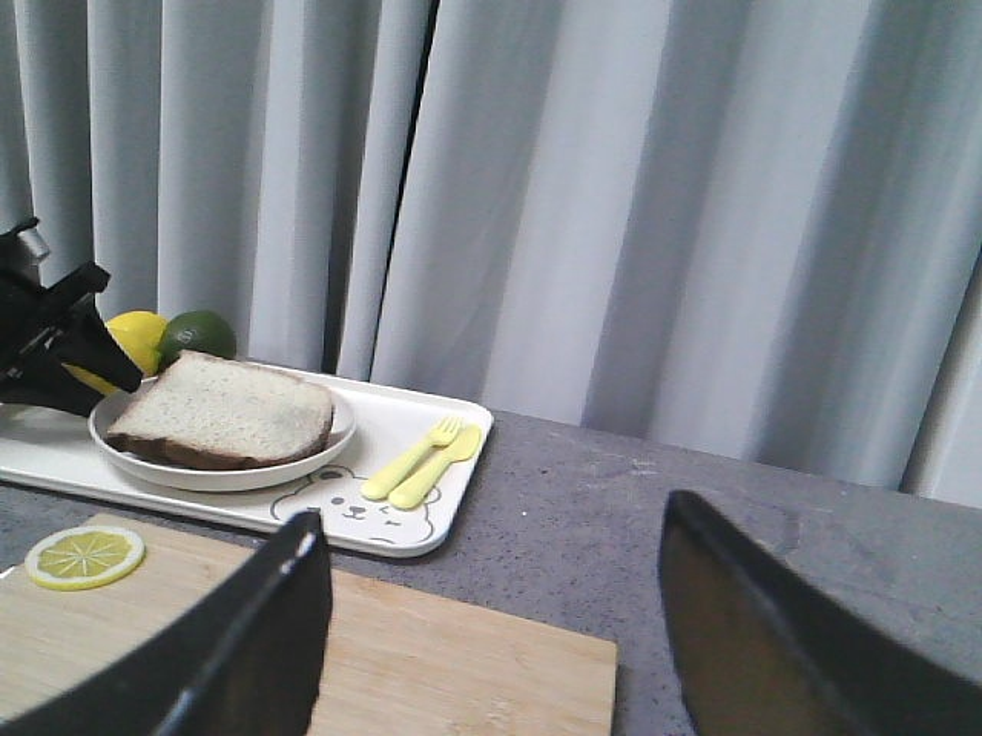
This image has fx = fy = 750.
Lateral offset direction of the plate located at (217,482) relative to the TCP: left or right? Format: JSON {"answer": "left"}
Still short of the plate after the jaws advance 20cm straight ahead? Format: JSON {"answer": true}
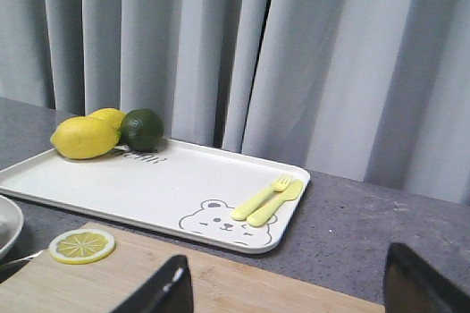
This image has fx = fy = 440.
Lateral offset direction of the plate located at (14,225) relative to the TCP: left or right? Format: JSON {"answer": "left"}
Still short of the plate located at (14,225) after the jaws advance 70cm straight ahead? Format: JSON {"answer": false}
